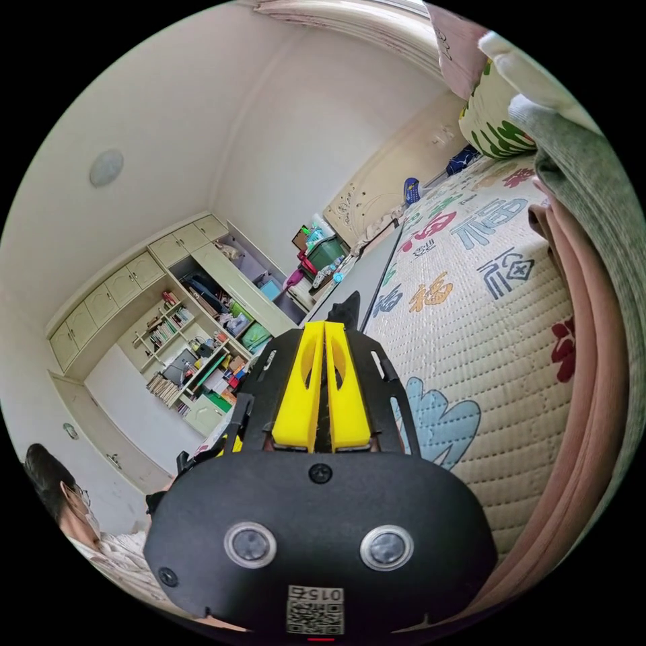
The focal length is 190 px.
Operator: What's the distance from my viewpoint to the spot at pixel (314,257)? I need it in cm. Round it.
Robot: Measured from the camera, the spot at pixel (314,257) is 274 cm away.
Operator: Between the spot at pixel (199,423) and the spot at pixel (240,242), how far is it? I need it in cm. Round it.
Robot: Measured in 3D, the distance from the spot at pixel (240,242) to the spot at pixel (199,423) is 362 cm.
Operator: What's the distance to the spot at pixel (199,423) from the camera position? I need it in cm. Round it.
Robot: The z-distance from the camera to the spot at pixel (199,423) is 236 cm.
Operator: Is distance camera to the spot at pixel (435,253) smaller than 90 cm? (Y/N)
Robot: Y
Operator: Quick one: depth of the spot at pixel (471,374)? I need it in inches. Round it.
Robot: From the viewpoint of this photo, the spot at pixel (471,374) is 6 in away.
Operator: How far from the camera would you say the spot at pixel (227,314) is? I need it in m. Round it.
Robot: The distance from the camera to the spot at pixel (227,314) is 3.31 m.
